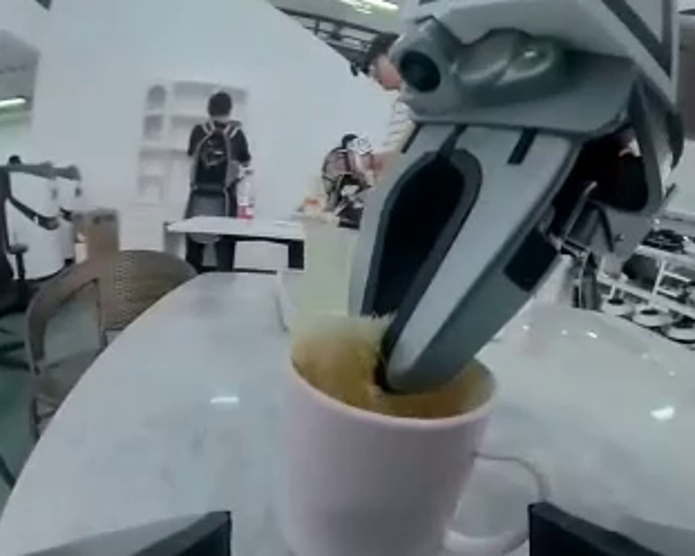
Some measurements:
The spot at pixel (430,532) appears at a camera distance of 10 centimetres.
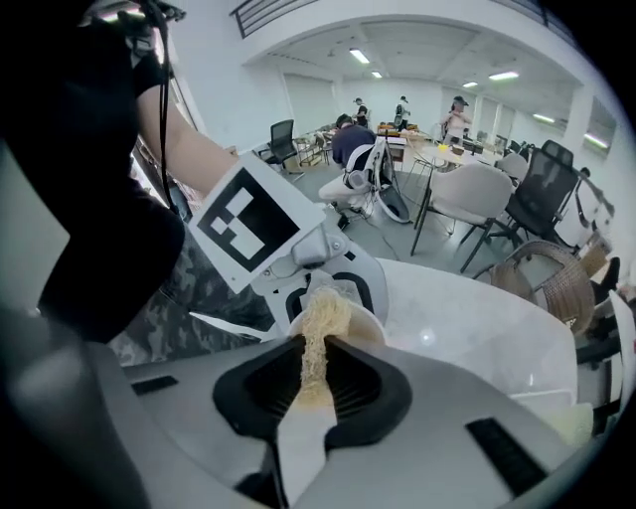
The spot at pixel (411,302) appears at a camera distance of 20 centimetres.
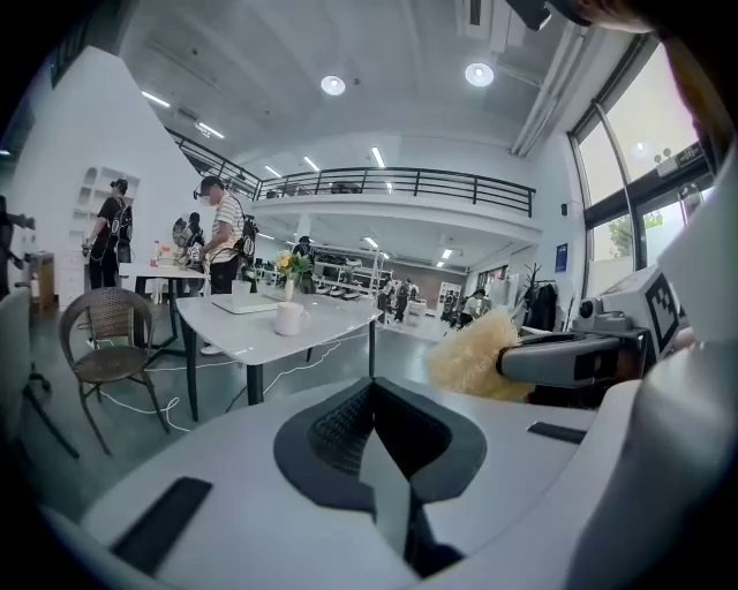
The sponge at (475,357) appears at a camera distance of 13 centimetres.
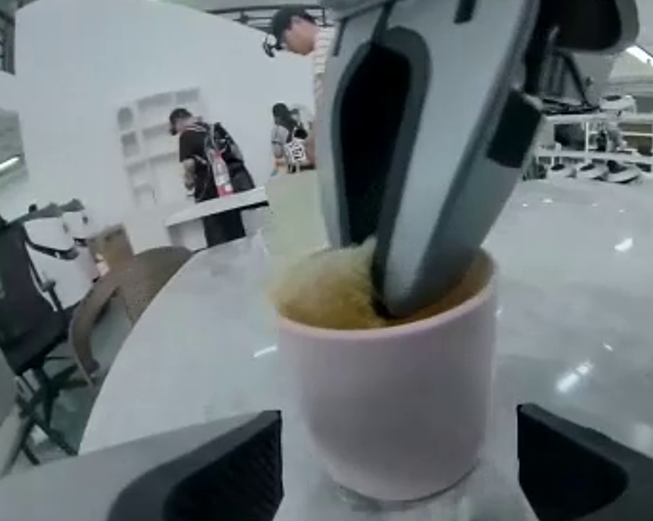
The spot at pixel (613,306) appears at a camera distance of 16 centimetres.
